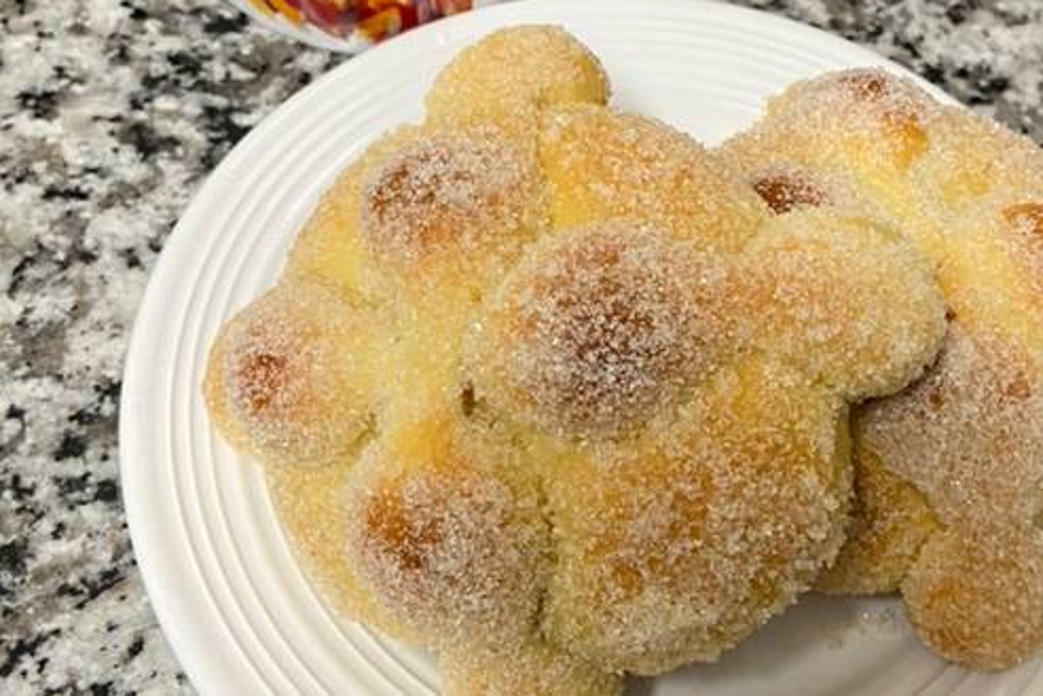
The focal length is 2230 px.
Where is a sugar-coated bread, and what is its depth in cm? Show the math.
Position in the image: (991, 367)
Endpoints: (915, 87), (1041, 646)
Size in pixels = √((1041 - 915)² + (646 - 87)²) = 573 px
Real size ≈ 9.6 cm
Depth = focal length · real size / size in pixels = 2230 · 9.6 / 573 = 37.4 cm
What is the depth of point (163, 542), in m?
0.370
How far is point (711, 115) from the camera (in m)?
0.441
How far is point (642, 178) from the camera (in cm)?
36.2
